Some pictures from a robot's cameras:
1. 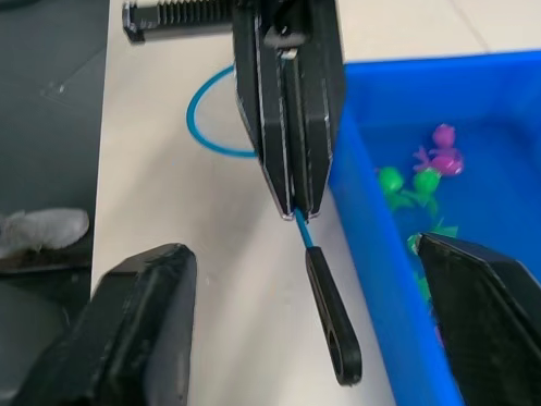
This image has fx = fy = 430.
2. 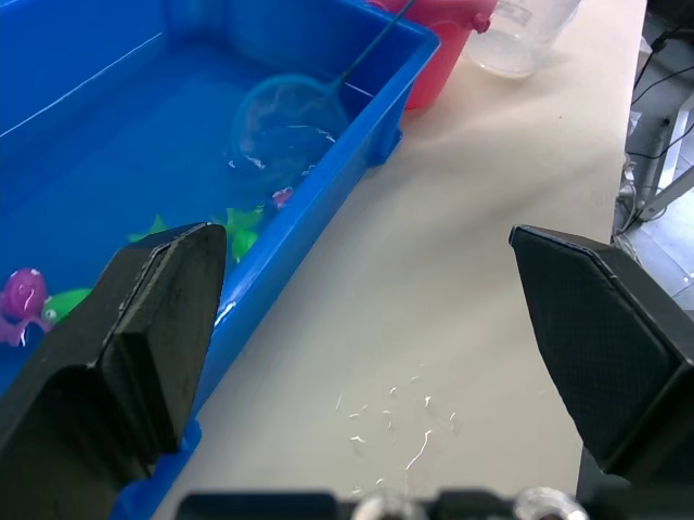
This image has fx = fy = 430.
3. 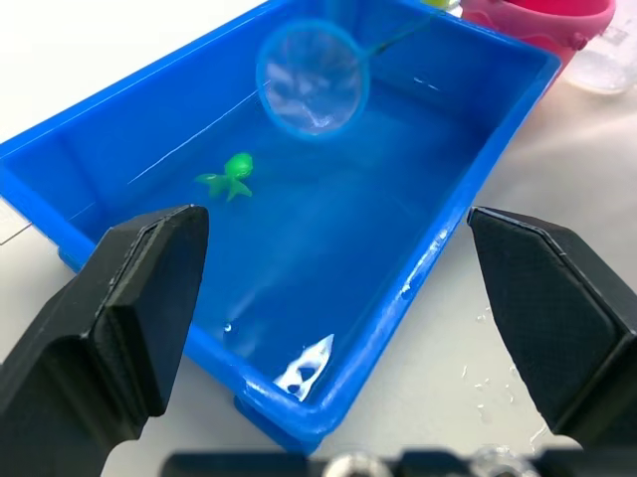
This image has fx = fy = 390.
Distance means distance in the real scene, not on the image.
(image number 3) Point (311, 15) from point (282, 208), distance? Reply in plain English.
About 15.2 cm, straight-line.
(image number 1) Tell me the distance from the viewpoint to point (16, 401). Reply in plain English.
About 5.8 cm from the camera.
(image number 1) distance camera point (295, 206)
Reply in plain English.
13.9 cm, roughly.
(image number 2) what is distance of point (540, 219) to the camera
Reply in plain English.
Roughly 31.2 cm from the viewpoint.
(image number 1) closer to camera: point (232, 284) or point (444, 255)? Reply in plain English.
That's point (444, 255).
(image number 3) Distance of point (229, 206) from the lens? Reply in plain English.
Somewhere near 24.1 cm.
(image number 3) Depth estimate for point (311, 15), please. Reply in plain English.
28.5 cm or so.
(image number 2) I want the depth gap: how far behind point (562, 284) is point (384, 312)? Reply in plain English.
Depth difference is 16.7 cm.
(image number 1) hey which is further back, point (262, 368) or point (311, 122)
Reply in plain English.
I'd go with point (262, 368).
